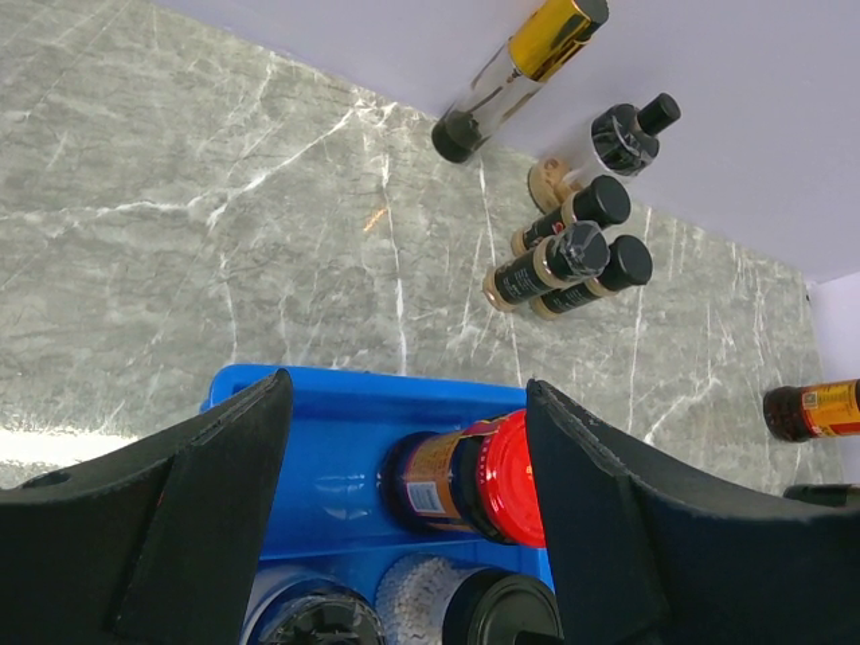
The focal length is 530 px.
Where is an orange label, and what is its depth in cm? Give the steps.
Pixel: (831, 413)
Edges: (828, 384), (833, 435)
Size in pixels = sqrt((833 - 828)^2 + (435 - 384)^2) = 51 px
True size: about 5.4 cm
Distance = focal length * true size / size in pixels = 530 * 5.4 / 51 = 56.1 cm
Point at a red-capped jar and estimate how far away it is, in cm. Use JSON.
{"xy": [464, 480], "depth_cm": 25.9}
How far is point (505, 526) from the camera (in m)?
0.241
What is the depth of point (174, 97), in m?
0.362
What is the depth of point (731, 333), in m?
0.624
